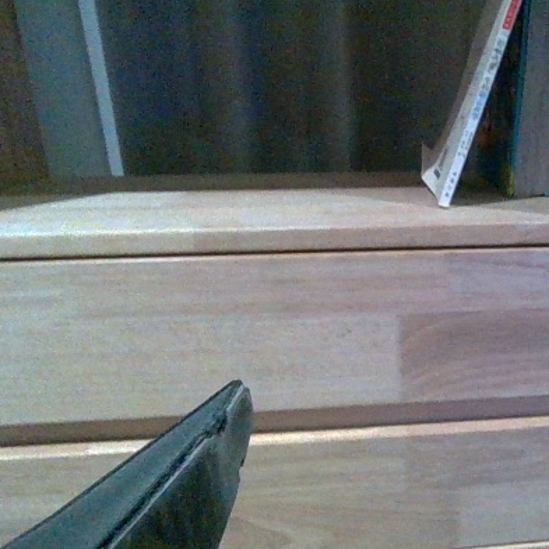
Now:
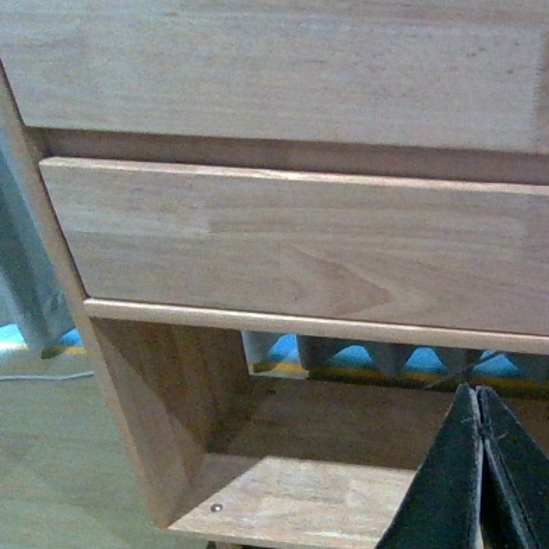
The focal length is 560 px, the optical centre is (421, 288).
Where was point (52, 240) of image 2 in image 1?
out of view
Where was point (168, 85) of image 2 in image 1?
[59, 381]
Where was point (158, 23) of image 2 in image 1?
[51, 331]
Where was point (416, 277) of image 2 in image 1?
[312, 518]
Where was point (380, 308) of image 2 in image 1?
out of view
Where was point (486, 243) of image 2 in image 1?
[373, 480]
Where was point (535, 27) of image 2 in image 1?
[391, 312]
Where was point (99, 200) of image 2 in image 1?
out of view
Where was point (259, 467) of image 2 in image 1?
out of view
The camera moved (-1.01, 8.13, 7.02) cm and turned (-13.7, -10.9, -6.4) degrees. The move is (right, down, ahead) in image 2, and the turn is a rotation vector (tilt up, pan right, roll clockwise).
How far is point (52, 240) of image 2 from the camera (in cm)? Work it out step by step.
Same point in image 1: out of view, so can't triangulate
Depth by eye ≈ 48.3 cm
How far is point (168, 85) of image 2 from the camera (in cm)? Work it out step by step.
Same point in image 1: (59, 381)
Lens distortion: small
With the camera's turn undone = (59, 381) rotated by (13.7, 10.9, 6.4) degrees = (196, 212)
Parallax in y = 212 − 85 = 127 px
Pixels from centre = 212 − 288 = -76 px
Depth = (focal length × move down − pixels from centre × move ahead) / parallax = (560 × 8.13 − (-76) × 7.02) / 127 = (4552.8 − (-533.52)) / 127 = 5086.32 / 127 = 40.0 cm
